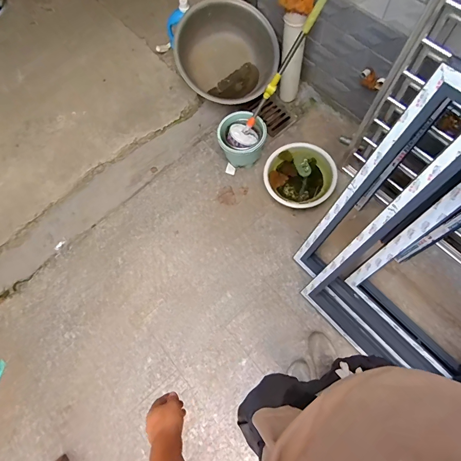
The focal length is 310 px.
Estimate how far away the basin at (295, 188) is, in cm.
161.6
